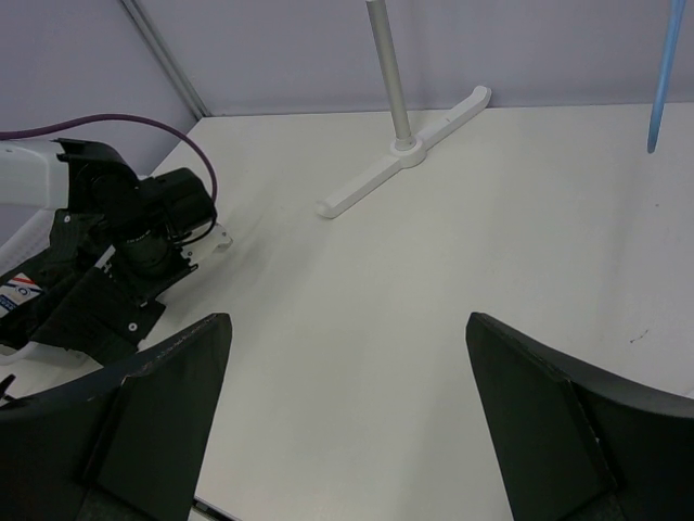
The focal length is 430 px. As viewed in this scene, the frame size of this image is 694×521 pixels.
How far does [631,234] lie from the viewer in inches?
19.77

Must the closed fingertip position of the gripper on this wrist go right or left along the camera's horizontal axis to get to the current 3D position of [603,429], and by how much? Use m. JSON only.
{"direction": "right", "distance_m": 0.043}

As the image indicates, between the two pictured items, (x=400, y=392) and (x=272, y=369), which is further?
(x=272, y=369)

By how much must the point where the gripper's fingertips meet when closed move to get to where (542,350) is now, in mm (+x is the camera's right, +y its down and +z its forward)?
(49, 2, -45)

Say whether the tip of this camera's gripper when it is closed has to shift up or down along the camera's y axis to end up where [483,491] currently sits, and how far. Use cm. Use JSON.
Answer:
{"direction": "down", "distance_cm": 18.6}

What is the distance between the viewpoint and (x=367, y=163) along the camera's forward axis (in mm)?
737

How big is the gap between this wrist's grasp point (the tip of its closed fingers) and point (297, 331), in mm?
418

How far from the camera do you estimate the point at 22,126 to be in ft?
2.454

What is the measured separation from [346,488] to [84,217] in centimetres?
55.1

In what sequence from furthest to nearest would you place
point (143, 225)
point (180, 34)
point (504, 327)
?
point (180, 34) → point (143, 225) → point (504, 327)

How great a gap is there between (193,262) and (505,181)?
456 millimetres

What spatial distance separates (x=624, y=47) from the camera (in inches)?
23.84

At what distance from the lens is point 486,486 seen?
385mm

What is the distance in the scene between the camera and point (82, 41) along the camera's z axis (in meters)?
0.812

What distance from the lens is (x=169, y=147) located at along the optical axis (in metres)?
1.018

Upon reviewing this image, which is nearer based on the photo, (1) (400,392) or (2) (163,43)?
(1) (400,392)

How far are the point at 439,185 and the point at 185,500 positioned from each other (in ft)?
1.962

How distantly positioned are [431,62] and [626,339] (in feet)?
1.789

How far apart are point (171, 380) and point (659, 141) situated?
0.697 meters

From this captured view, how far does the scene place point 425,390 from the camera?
0.458m

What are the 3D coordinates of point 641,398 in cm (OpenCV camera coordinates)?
(5.0, 2.3, 7.2)

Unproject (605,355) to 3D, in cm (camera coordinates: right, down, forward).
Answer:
(25.7, 9.1, 42.6)

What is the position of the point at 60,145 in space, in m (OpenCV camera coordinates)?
(-0.289, -0.118, 0.416)

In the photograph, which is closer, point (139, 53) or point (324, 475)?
point (324, 475)

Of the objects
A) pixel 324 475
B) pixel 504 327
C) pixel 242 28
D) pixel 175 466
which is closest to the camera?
pixel 175 466

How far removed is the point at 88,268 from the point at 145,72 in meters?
0.542

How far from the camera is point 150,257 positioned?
1.656 ft
